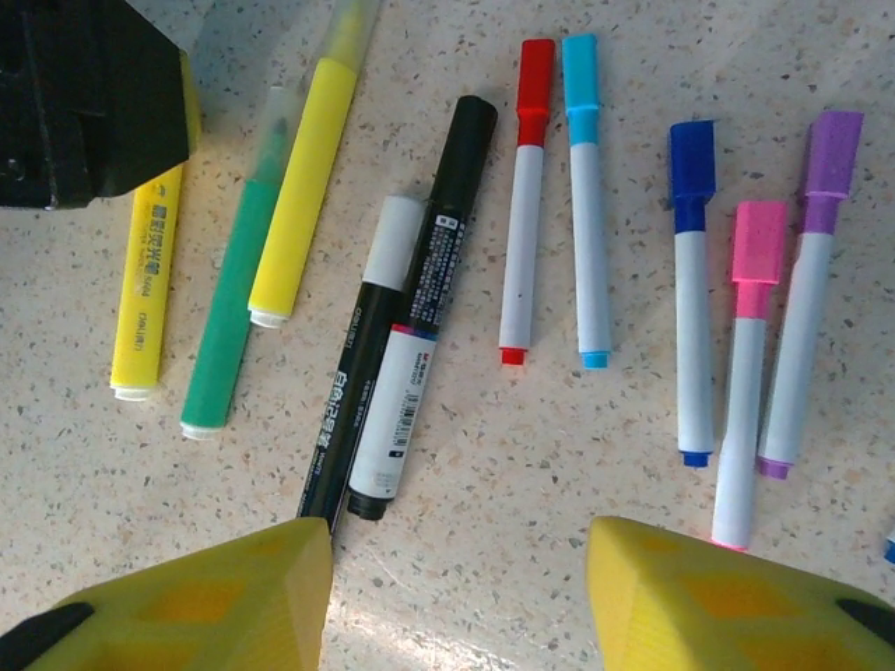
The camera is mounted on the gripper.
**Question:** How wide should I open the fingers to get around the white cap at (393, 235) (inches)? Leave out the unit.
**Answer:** 0.5

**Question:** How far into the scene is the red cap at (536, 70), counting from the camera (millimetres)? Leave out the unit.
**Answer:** 178

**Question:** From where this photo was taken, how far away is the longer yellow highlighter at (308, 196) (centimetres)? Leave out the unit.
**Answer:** 19.7

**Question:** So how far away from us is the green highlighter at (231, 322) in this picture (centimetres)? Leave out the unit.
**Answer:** 20.3

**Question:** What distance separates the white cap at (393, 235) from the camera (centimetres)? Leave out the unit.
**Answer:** 18.5

